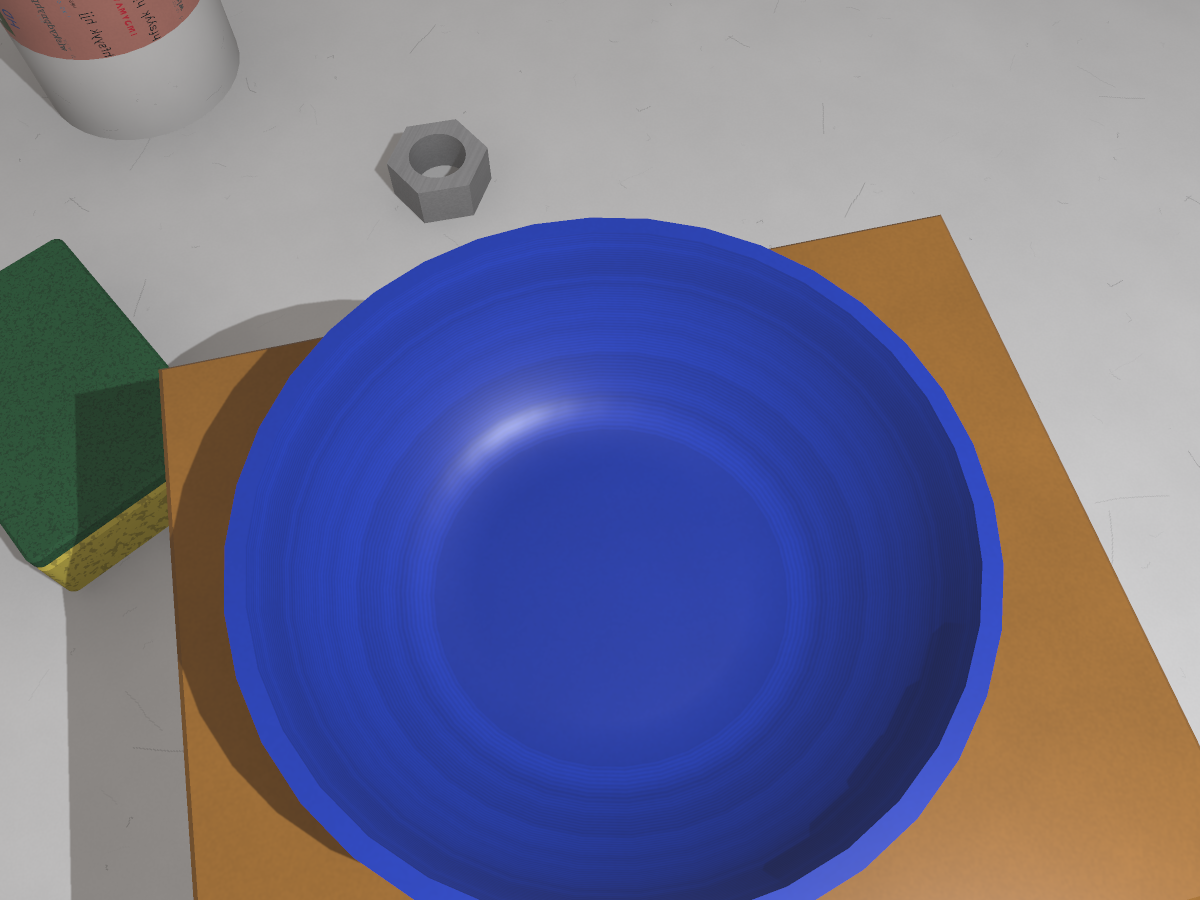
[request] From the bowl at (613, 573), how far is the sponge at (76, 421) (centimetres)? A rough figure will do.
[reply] 22 cm
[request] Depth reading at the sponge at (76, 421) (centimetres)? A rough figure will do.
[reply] 32 cm
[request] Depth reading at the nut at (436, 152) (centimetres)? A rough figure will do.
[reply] 39 cm
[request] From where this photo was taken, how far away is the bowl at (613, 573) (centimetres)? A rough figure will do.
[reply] 18 cm
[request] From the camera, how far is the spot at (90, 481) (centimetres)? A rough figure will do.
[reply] 31 cm
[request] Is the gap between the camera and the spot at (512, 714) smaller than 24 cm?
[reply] Yes
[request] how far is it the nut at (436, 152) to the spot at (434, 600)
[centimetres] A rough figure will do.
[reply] 26 cm
